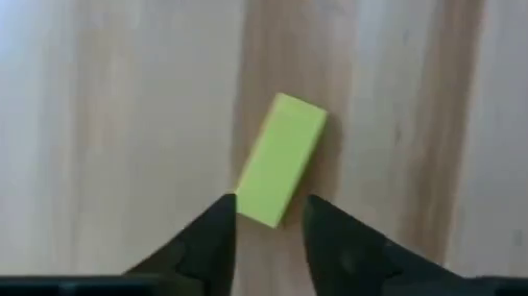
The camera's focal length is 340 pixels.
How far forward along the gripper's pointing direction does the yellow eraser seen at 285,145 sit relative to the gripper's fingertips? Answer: 2.1 centimeters more.
